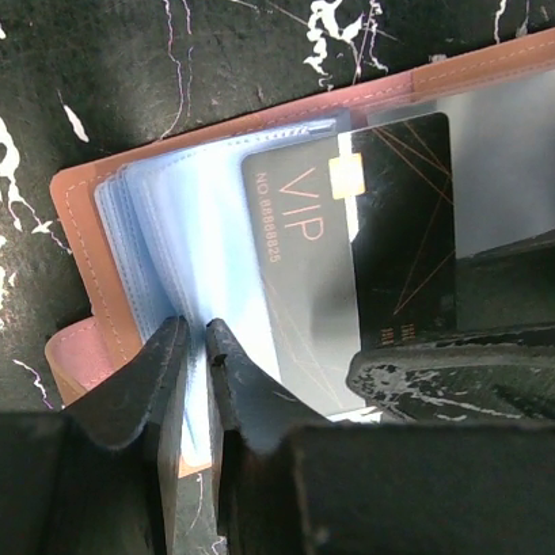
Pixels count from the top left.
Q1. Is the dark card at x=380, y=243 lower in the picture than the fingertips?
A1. no

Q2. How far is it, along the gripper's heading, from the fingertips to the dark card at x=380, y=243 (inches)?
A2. 0.6 in

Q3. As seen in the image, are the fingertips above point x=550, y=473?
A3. yes

